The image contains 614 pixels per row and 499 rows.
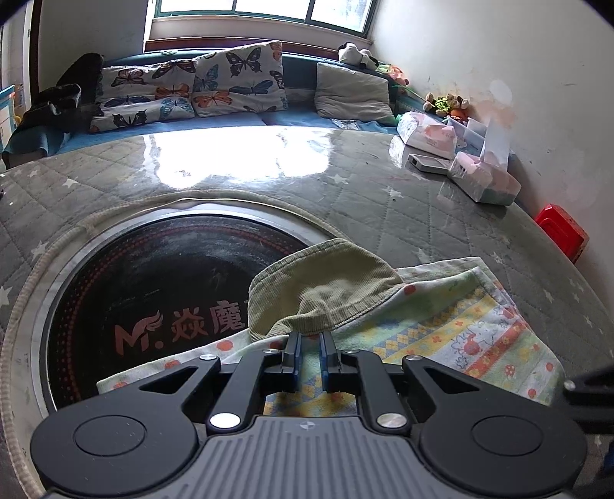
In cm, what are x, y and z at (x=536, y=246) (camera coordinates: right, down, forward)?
(38.3, -4.0, 36.6)

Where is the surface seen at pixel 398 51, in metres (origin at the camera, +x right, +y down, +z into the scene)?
(0.820, -2.013, 1.956)

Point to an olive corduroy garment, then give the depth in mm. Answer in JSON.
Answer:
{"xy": [322, 288], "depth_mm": 199}

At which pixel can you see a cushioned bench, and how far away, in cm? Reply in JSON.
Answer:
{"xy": [215, 85], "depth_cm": 134.7}

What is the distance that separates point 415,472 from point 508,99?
7.005ft

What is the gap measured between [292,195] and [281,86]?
166.0 centimetres

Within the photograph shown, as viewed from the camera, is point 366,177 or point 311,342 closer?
point 311,342

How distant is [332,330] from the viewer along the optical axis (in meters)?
0.172

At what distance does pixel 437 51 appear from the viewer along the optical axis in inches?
63.51

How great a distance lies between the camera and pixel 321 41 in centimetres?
201.8

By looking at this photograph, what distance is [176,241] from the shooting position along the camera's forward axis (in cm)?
21.9

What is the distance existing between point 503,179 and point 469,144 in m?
1.370

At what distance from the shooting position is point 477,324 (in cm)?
19.3

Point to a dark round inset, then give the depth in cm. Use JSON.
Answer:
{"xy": [154, 276], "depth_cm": 19.0}

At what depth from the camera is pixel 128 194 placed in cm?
24.7

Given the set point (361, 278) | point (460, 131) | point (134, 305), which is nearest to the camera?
point (134, 305)

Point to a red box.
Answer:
[560, 230]

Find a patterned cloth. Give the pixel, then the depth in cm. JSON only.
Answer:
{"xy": [461, 338], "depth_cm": 18.2}

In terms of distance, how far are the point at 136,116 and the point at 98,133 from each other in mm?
220

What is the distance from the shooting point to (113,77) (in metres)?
1.034

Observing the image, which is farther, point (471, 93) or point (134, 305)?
point (471, 93)

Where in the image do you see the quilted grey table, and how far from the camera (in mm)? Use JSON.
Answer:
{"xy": [384, 200], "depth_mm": 330}

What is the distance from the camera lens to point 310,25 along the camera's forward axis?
6.190 ft
